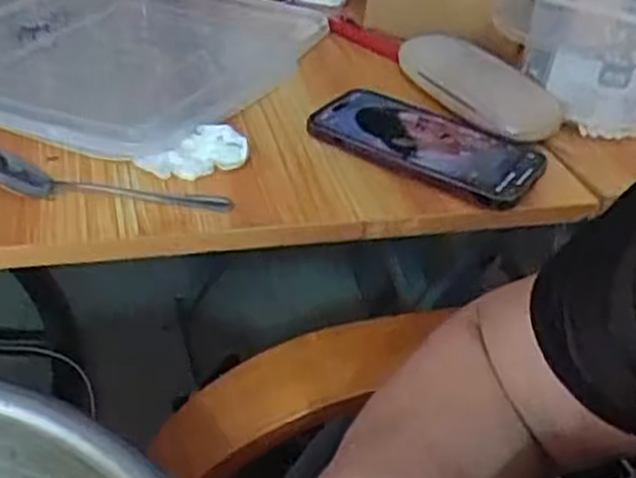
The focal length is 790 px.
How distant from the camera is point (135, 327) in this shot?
4.516ft

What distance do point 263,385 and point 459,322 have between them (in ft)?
0.61

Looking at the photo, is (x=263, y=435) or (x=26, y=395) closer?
(x=26, y=395)

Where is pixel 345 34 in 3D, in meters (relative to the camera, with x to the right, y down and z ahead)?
(0.027, -0.197, 0.768)

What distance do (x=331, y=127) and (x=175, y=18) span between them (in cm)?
28.2

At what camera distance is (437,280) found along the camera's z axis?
2.666 ft

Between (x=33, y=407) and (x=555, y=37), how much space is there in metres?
0.48

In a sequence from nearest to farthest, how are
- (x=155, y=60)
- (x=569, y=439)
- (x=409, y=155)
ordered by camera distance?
(x=569, y=439), (x=409, y=155), (x=155, y=60)

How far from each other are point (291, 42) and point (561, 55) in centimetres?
29.8

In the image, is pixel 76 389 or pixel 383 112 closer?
pixel 383 112

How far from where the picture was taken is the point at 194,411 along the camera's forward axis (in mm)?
557

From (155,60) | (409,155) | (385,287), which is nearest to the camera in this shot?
(409,155)

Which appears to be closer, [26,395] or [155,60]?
[26,395]

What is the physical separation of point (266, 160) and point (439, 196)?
0.12 m

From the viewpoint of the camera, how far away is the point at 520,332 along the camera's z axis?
35.3cm

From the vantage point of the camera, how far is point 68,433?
15.61 inches

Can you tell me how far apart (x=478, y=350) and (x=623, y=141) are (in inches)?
12.42

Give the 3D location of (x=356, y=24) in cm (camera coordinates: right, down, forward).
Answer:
(3.8, -21.0, 77.7)

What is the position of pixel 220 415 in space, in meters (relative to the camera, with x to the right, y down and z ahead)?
(-0.067, 0.122, 0.546)

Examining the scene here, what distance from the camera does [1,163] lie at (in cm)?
48.1

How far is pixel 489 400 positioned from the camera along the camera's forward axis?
35.7 centimetres

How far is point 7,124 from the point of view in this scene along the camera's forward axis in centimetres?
52.4

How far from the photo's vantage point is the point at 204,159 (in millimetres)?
521
